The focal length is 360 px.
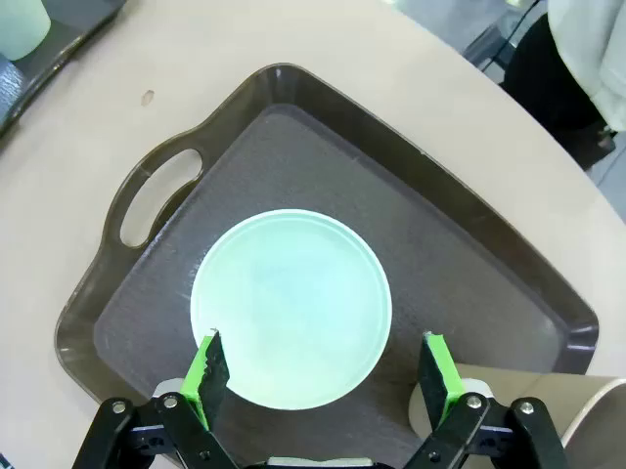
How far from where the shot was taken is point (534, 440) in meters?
0.07

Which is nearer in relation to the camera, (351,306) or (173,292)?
(351,306)

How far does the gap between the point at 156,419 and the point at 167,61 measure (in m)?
0.29

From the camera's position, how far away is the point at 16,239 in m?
0.22

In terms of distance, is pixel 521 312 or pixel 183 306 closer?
pixel 183 306

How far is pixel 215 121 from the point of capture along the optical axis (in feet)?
0.78

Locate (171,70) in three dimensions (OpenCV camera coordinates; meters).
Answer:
(-0.126, -0.149, 0.264)

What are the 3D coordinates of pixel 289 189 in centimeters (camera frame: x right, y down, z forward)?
(-2.1, -4.0, 25.9)

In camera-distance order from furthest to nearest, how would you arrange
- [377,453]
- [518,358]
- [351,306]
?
1. [518,358]
2. [377,453]
3. [351,306]

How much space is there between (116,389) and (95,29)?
320 mm

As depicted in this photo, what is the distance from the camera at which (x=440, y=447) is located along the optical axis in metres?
0.07

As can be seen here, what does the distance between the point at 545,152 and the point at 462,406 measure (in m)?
0.32

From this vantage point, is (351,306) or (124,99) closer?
(351,306)

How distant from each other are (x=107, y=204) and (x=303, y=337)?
18.1 cm

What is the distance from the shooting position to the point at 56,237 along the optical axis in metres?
0.23

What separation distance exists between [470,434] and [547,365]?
264mm

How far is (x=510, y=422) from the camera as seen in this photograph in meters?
0.08

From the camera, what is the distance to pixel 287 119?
267 millimetres

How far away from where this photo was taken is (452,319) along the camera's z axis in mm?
259

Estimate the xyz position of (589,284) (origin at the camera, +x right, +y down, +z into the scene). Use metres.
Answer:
(0.278, 0.043, 0.286)

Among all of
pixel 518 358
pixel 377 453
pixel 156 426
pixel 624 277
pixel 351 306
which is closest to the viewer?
pixel 156 426

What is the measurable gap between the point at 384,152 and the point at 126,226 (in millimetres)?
204

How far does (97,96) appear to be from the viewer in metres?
0.25
